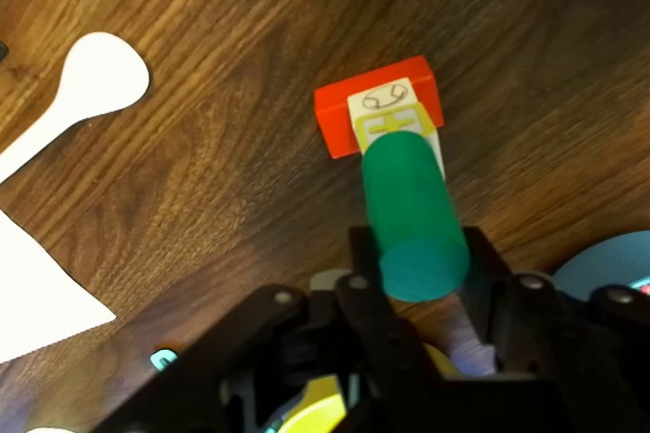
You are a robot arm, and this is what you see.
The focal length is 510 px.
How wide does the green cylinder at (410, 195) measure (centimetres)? About 3 centimeters.
